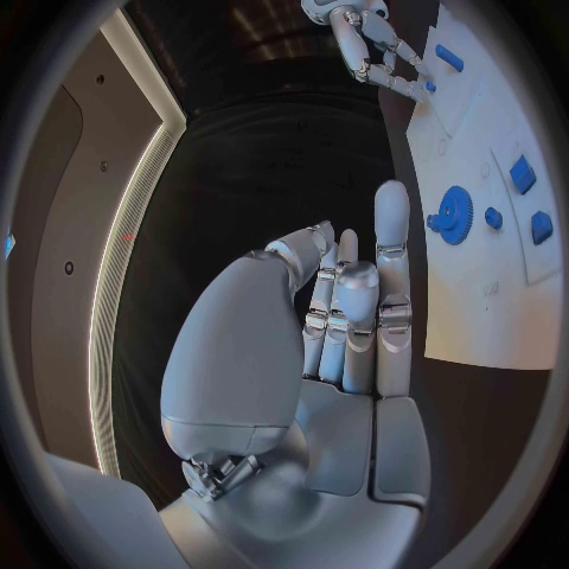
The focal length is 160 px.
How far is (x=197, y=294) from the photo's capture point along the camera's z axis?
70.3cm

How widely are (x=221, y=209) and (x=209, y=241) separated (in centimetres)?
14.4

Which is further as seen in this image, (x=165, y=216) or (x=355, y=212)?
(x=165, y=216)

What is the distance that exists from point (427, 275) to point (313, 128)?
2.794 ft

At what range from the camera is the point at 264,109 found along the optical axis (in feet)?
2.652

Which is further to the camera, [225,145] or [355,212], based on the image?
[225,145]

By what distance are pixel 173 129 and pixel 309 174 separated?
3.854 ft

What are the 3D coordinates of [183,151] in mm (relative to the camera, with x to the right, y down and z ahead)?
(-772, -804, 896)

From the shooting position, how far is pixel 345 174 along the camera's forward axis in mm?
654

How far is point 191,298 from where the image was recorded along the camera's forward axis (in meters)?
0.708

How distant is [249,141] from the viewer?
781 millimetres

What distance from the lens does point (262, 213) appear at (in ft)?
2.279

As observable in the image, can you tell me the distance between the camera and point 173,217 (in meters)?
0.806

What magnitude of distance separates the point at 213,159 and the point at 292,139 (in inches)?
18.88

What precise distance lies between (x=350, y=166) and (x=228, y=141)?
0.734 metres

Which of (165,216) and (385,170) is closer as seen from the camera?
(385,170)

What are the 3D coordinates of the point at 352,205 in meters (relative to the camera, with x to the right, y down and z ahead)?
(0.283, -0.275, 0.626)

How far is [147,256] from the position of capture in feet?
2.626

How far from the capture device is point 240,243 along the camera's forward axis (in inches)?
27.33

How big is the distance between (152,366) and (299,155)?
122.2 cm

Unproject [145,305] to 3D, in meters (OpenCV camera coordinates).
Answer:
(-0.853, 0.095, 0.748)
